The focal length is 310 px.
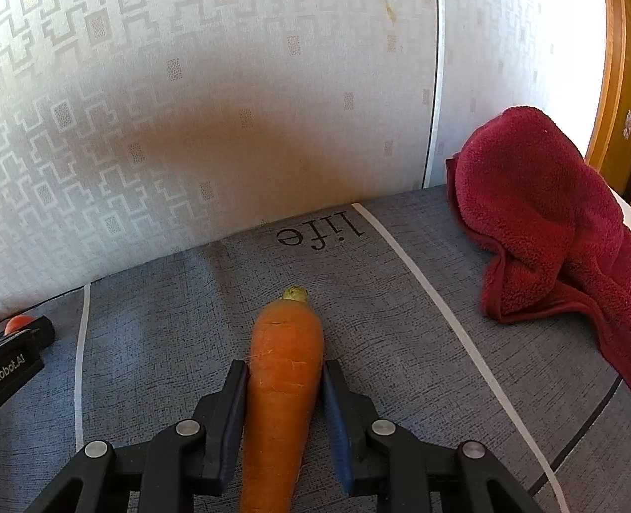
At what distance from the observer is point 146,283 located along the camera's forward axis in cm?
16.7

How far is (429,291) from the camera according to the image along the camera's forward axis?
15.4 cm

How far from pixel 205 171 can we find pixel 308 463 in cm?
15.4

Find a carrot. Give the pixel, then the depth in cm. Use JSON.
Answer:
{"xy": [281, 418], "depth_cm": 9.4}

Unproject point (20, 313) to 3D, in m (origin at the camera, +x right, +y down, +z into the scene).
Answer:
(-0.225, 0.037, 0.151)

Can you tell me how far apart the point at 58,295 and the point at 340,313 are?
7.71 inches

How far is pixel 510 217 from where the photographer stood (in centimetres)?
15.2

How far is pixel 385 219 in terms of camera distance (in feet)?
0.652

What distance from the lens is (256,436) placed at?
0.298 ft

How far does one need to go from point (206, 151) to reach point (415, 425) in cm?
16.7

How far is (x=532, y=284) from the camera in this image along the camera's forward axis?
0.422 ft

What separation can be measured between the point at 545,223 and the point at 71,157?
0.268m

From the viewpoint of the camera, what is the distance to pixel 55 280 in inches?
6.11

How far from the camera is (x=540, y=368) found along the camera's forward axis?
11.7 centimetres

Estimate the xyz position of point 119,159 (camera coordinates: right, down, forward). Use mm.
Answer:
(-102, -55, 135)

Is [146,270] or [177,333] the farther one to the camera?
[146,270]

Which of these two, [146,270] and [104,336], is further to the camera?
[146,270]

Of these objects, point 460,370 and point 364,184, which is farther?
point 364,184
